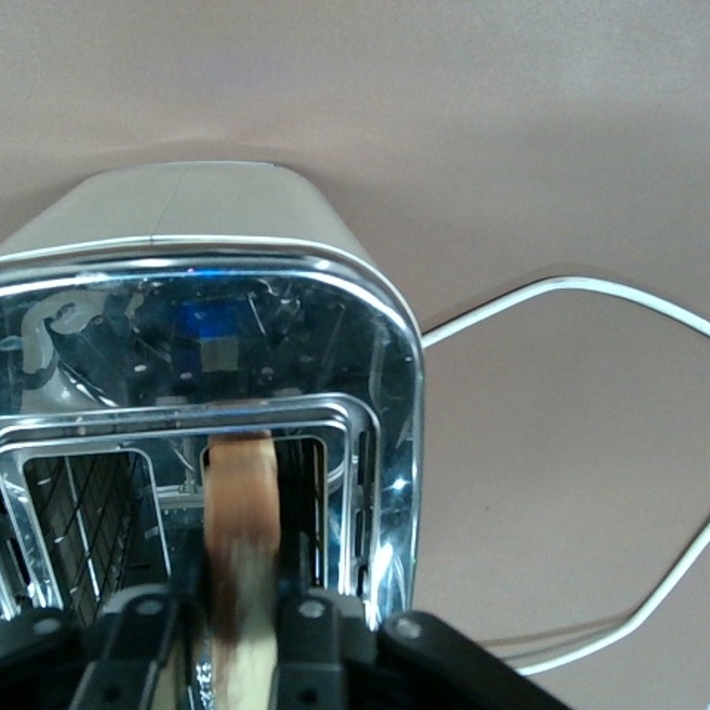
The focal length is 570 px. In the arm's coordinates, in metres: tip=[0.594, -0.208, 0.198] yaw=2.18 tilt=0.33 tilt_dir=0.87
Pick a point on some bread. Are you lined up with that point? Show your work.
Bread: pixel (241, 505)
Spot straight below the gripper: (248, 565)
Error right in the image: about -0.001 m
Error up in the image: about 0.029 m
Image right, in the arm's axes = (cos(yaw), sin(yaw)) = (cos(2.18), sin(2.18)) = (-0.572, 0.820)
Image up, in the arm's axes = (-sin(yaw), cos(yaw)) = (-0.820, -0.572)
Move = error right * image right + error up * image up = -0.001 * (-0.572, 0.820) + 0.029 * (-0.820, -0.572) = (-0.023, -0.017) m
Target = tip + move = (0.594, -0.208) + (-0.023, -0.017) = (0.571, -0.225) m
Length of the move = sqrt((-0.023)^2 + (-0.017)^2) = 0.029 m
Lined up (within 0.02 m)? 0.029 >= 0.02, so no
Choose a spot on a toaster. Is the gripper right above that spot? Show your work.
Toaster: pixel (166, 238)
Spot straight below the gripper: (248, 565)
Error right in the image: about -0.017 m
Error up in the image: about 0.089 m
Image right, in the arm's axes = (cos(yaw), sin(yaw)) = (cos(2.18), sin(2.18)) = (-0.572, 0.820)
Image up, in the arm's axes = (-sin(yaw), cos(yaw)) = (-0.820, -0.572)
Move = error right * image right + error up * image up = -0.017 * (-0.572, 0.820) + 0.089 * (-0.820, -0.572) = (-0.063, -0.065) m
Target = tip + move = (0.594, -0.208) + (-0.063, -0.065) = (0.531, -0.273) m
Length of the move = sqrt((-0.063)^2 + (-0.065)^2) = 0.091 m
Lined up (within 0.02 m)? 0.091 >= 0.02, so no
